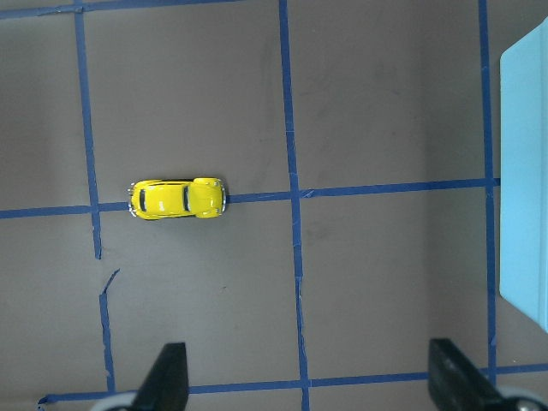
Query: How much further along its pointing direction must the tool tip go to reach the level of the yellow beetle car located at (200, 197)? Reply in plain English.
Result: The axial distance from the jaws to the yellow beetle car located at (200, 197) is 293 millimeters.
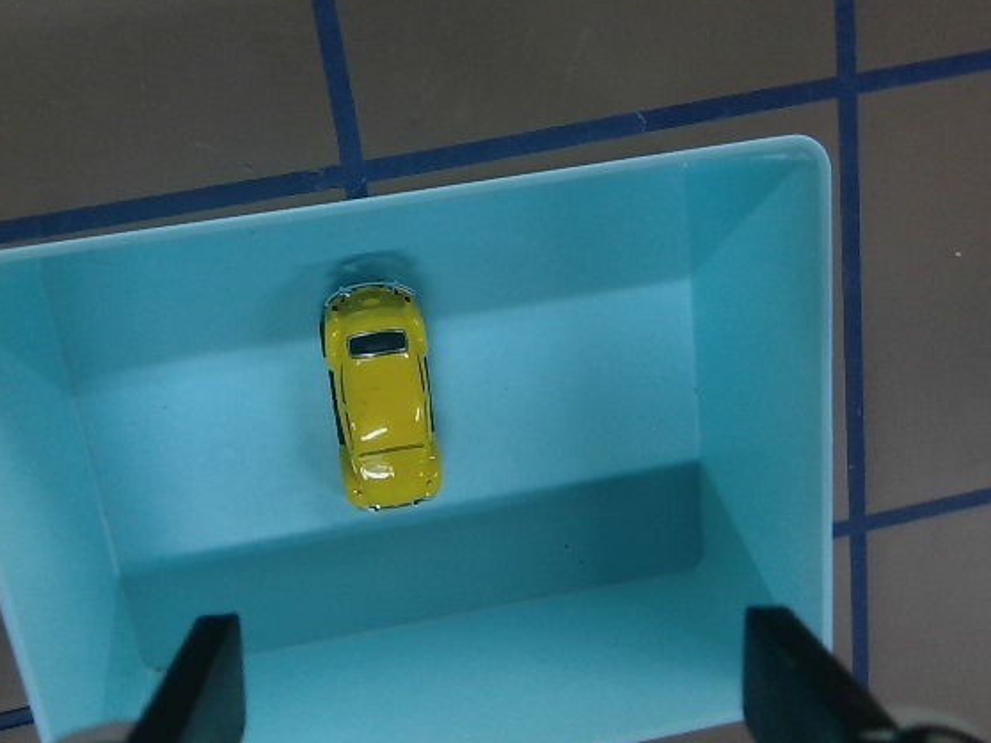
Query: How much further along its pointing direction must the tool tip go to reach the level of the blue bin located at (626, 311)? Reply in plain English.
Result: The axial distance from the jaws to the blue bin located at (626, 311) is 247 millimeters.
